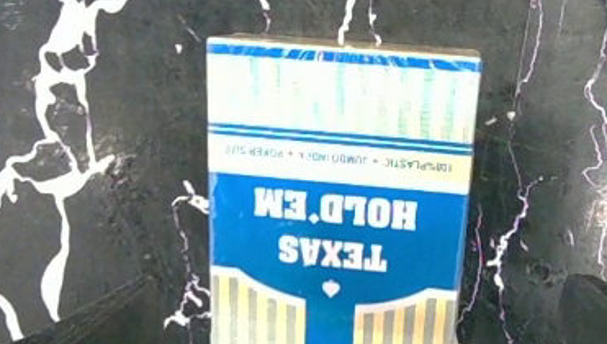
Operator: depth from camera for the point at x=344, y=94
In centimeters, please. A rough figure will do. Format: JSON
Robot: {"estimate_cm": 17}
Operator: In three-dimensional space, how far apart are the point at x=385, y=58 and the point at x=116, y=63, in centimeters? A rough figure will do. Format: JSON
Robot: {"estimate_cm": 8}
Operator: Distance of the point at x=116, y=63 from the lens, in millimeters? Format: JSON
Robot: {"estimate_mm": 202}
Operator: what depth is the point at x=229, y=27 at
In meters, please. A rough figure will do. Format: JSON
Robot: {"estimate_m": 0.19}
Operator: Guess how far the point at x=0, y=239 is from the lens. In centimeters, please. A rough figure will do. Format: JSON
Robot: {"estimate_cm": 23}
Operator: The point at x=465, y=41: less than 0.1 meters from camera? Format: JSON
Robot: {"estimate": false}
